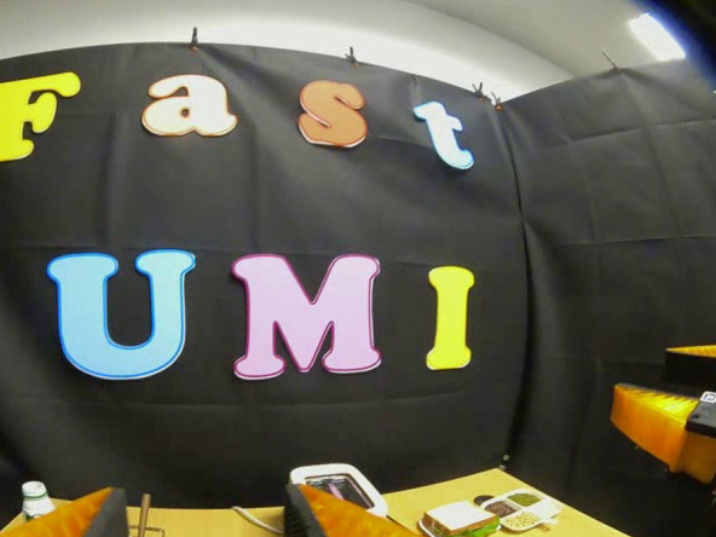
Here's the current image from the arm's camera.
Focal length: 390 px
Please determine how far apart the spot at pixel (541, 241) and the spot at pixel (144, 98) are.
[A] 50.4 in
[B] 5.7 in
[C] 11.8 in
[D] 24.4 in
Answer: [A]
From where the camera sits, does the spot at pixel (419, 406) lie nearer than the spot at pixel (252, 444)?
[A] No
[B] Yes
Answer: [A]
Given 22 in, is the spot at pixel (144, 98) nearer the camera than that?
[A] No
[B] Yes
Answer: [A]
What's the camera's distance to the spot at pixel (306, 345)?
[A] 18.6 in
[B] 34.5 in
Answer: [B]
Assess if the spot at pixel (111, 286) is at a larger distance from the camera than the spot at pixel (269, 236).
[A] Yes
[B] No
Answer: [B]
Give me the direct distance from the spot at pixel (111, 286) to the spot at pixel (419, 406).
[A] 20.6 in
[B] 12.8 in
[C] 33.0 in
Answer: [C]
